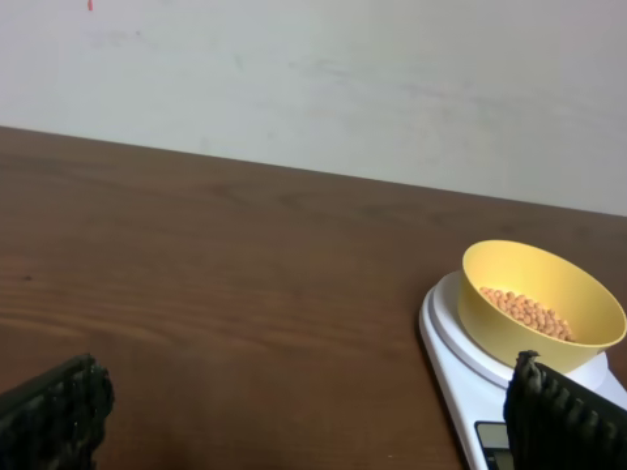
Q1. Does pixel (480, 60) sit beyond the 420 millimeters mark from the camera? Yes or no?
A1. yes

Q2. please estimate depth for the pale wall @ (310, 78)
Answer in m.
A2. 0.553 meters

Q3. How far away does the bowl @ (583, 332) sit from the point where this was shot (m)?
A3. 0.326 meters

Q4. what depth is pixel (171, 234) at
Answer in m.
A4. 0.419 meters

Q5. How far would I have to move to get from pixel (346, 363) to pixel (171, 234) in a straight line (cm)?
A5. 21.5 centimeters

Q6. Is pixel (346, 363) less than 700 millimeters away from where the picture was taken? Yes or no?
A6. yes

